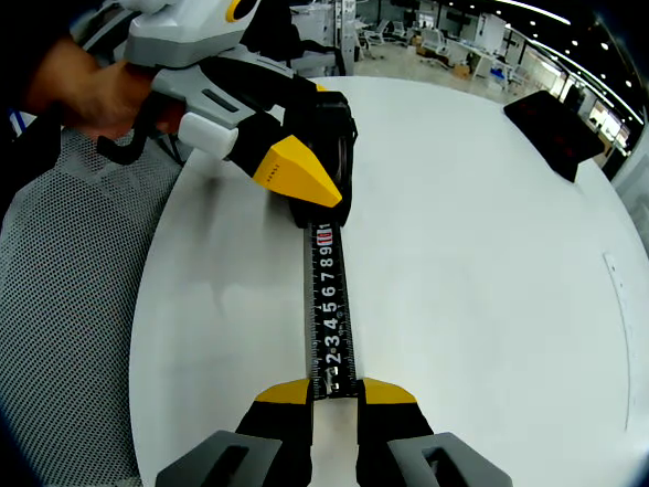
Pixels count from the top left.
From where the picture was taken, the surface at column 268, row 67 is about 15 centimeters away.
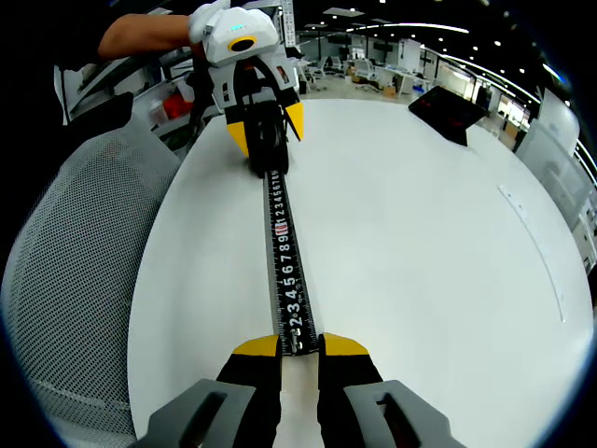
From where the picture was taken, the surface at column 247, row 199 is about 21 centimeters away.
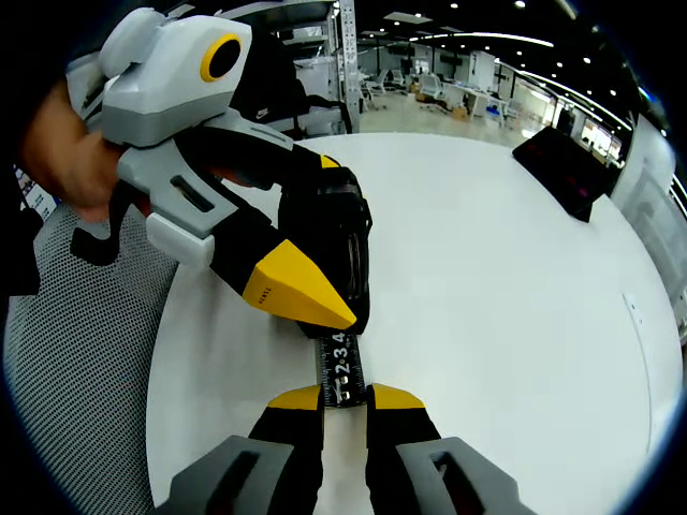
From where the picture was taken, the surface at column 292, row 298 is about 9 centimeters away.
